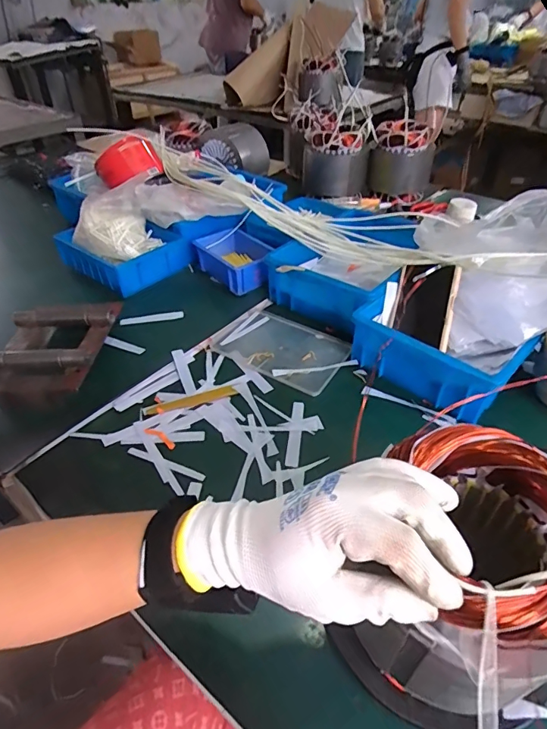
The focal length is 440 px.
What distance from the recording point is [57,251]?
2.706 ft

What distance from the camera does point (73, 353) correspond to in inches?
22.27

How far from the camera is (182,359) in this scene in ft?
2.07

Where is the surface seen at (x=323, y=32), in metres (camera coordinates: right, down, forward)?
(0.171, -1.145, 1.522)

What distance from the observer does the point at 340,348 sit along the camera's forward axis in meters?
0.66

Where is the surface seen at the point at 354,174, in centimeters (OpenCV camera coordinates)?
(19.4, -45.7, 106.0)

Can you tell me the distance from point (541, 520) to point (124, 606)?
287 mm

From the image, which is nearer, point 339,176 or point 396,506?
point 396,506

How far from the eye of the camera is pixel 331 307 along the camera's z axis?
2.245 ft

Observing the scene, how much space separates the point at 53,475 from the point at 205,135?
0.97m

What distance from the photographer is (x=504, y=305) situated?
0.55 meters

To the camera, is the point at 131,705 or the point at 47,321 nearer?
the point at 131,705

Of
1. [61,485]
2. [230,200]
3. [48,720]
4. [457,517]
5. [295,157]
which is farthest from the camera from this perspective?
[295,157]

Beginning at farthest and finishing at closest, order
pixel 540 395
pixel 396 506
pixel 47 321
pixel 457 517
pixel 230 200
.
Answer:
pixel 230 200 > pixel 47 321 > pixel 540 395 > pixel 457 517 > pixel 396 506

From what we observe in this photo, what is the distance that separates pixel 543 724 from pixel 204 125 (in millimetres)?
1288

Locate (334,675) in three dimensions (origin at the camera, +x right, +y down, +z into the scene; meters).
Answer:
(0.048, 0.247, 0.350)

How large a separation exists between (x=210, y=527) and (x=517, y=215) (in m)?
0.56

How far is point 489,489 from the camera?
1.042 feet

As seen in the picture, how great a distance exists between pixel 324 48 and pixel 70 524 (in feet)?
5.80

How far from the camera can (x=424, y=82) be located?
7.936ft

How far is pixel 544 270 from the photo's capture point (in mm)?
570

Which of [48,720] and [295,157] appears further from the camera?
[295,157]

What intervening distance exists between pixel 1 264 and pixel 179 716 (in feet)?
2.61
